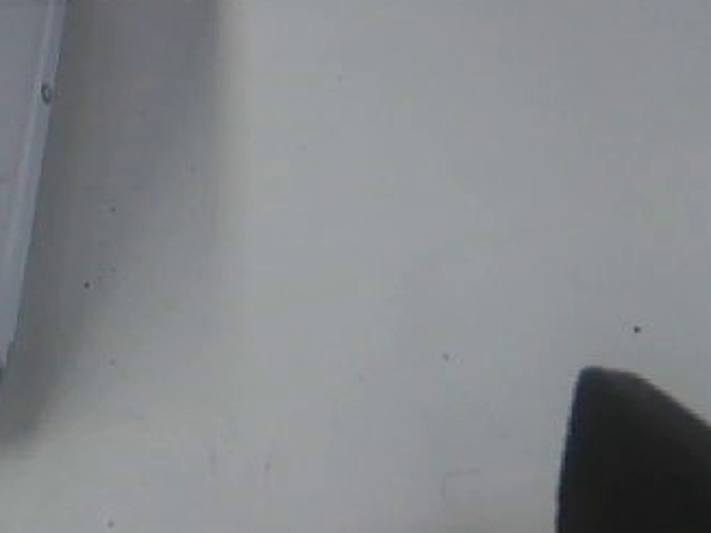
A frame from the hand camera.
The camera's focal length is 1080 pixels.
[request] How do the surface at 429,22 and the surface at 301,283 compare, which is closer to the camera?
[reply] surface at 301,283
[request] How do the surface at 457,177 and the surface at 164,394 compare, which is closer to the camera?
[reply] surface at 164,394
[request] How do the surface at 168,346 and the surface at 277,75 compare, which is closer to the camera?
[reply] surface at 168,346
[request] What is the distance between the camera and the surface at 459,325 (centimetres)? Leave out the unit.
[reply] 41.1
